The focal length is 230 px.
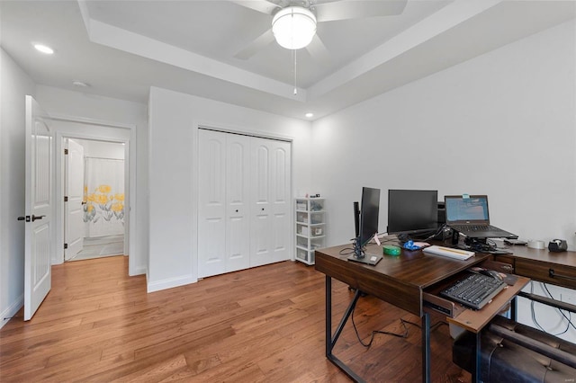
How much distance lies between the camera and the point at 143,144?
354 centimetres

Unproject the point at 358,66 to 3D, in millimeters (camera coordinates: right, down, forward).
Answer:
(791, -1405, 2600)

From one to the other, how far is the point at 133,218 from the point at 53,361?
1.96 meters

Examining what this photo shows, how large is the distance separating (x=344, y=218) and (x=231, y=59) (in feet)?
8.67

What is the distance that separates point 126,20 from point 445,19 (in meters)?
2.69

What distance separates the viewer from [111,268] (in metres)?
3.64

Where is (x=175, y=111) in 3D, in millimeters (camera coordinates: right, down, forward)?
(-1458, -1039, 2998)

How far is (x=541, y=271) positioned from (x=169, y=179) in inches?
139

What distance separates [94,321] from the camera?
219 centimetres

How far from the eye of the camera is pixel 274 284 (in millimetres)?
3031

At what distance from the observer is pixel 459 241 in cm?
203

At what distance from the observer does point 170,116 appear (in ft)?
9.73

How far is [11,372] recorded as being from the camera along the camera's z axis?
1.57 metres

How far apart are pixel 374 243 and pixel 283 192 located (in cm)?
216

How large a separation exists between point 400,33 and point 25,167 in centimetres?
393

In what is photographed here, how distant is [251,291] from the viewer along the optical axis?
283cm

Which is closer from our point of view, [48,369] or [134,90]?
[48,369]

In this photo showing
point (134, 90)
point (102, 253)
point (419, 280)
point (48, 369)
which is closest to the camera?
point (419, 280)

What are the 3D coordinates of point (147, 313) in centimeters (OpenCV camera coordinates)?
(-142, 123, 234)

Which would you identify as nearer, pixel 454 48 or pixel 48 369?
pixel 48 369

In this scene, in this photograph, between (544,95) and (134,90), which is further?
(134,90)

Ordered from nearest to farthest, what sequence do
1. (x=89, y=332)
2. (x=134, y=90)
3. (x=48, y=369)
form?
(x=48, y=369) < (x=89, y=332) < (x=134, y=90)

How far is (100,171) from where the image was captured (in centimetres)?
580
